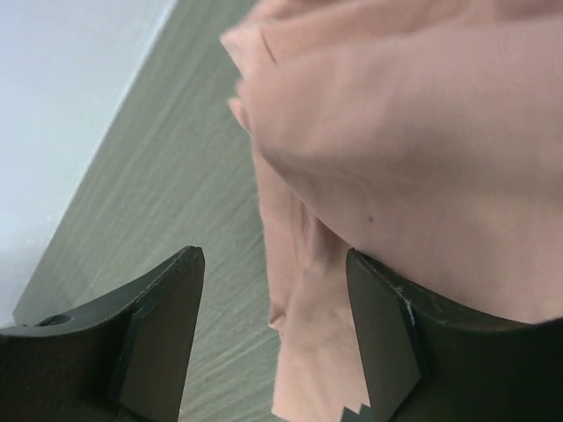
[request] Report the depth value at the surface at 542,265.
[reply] 11 cm
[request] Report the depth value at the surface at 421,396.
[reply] 7 cm
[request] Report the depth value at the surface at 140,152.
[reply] 27 cm
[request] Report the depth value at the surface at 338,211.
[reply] 14 cm
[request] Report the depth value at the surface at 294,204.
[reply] 18 cm
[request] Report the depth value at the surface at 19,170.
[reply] 28 cm
